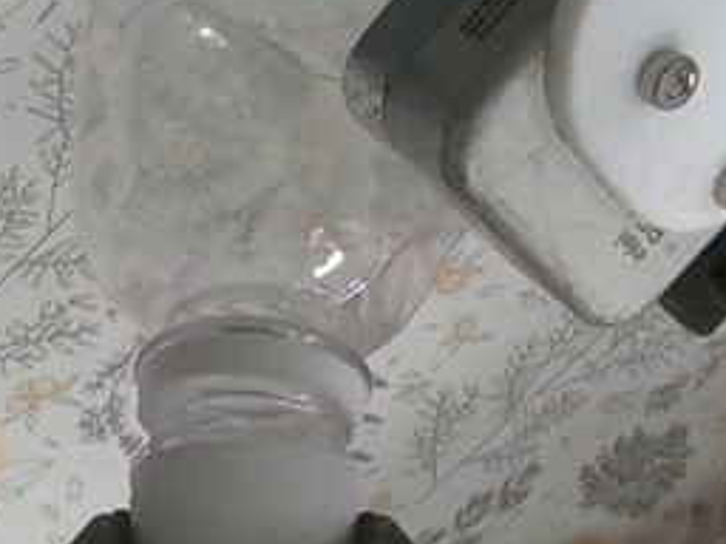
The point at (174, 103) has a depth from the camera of 6.2 in.
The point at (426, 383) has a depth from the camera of 17.1 in.
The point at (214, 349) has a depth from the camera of 5.2 in.
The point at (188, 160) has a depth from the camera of 6.2 in.
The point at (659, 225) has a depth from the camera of 4.9 in.
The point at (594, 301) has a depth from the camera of 5.1 in.
